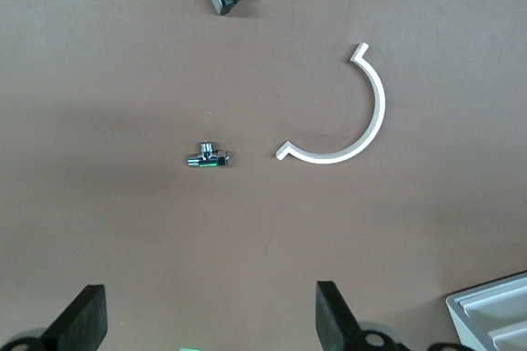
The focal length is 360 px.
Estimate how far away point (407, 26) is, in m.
0.474
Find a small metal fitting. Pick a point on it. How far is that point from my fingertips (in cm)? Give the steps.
Where the fingertips would meet: pixel (213, 291), depth ≈ 16.4 cm
Small metal fitting: pixel (209, 157), depth ≈ 52.7 cm
Ahead = object depth − fingertip depth = 52.7 − 16.4 = 36.3 cm
Right of the fingertips ≈ -2.9 cm
Down from the fingertips ≈ -6.1 cm
Distance = √(ahead² + right² + down²) = √(36.3² + (-2.9)² + (-6.1)²) = 36.9 cm
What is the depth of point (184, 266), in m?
0.595
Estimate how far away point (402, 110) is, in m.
0.503
